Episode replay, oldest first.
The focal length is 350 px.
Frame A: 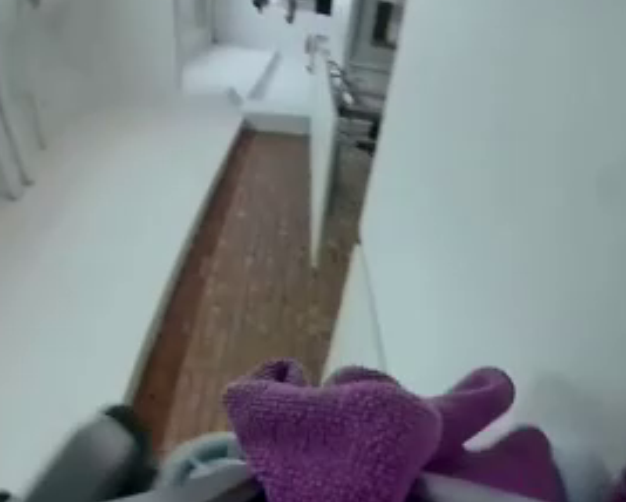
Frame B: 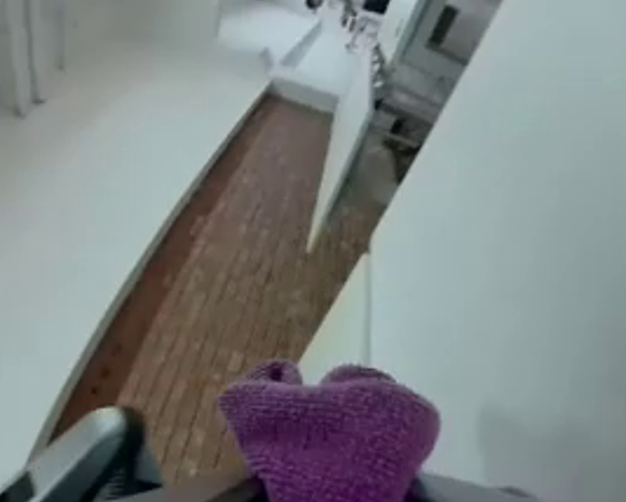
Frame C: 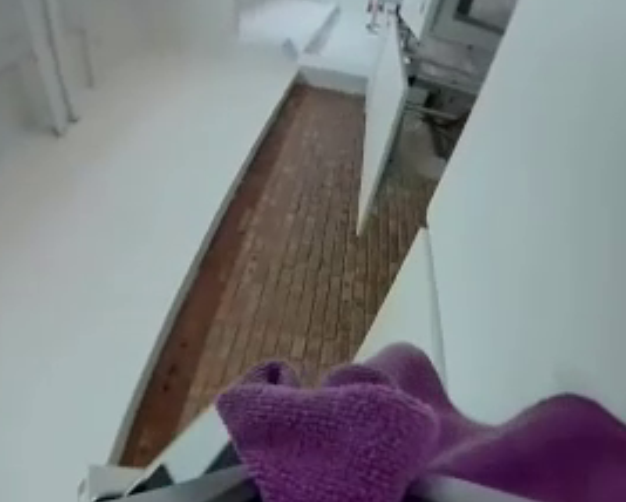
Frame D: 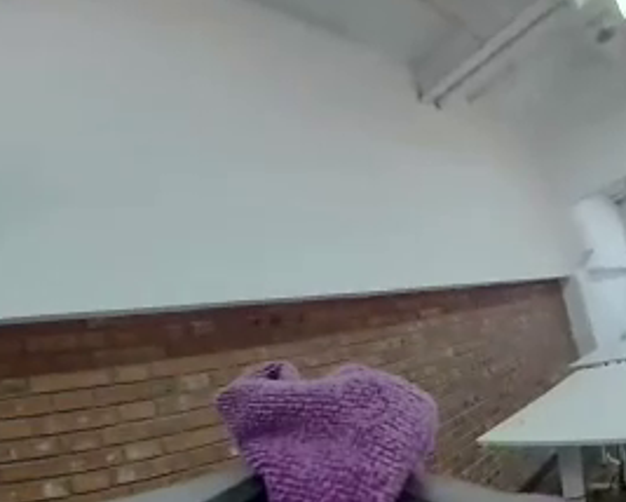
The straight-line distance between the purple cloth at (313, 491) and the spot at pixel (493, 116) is 3.59 m.
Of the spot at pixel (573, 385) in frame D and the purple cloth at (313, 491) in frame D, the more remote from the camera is the spot at pixel (573, 385) in frame D.
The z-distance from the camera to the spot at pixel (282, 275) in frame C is 1.64 m.
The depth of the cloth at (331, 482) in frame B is 0.07 m.
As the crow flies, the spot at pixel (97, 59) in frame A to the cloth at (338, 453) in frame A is 4.09 m.
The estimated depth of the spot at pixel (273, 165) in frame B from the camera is 2.42 m.
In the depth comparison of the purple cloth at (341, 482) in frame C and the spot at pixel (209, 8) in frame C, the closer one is the purple cloth at (341, 482) in frame C.
